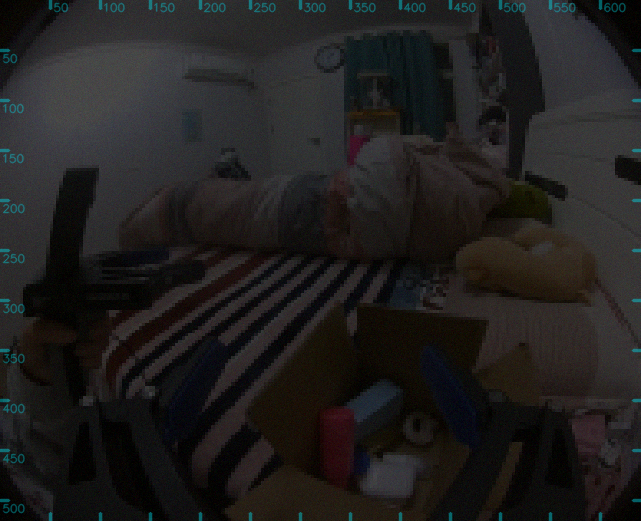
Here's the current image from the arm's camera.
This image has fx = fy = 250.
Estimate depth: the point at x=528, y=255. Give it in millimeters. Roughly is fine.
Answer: Approximately 339 mm
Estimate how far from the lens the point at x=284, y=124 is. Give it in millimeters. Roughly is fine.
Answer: Approximately 3109 mm
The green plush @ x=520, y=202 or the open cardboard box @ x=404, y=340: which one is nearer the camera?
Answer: The open cardboard box
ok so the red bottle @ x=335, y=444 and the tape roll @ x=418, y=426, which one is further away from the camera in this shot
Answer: The tape roll
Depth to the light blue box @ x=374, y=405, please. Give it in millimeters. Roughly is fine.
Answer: Approximately 224 mm
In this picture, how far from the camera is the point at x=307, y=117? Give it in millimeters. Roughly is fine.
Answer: Approximately 2918 mm
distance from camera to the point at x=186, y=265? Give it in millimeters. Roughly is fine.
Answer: Approximately 180 mm
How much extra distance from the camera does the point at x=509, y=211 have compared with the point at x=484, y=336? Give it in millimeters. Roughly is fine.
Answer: Approximately 303 mm
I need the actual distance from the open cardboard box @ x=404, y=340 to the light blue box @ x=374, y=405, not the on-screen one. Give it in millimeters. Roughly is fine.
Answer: Approximately 75 mm
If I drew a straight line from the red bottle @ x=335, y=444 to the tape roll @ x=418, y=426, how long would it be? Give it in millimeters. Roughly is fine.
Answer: Approximately 127 mm
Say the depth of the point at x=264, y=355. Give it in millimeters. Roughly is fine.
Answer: Approximately 416 mm
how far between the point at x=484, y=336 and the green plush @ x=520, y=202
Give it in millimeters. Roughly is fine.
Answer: Approximately 579 mm
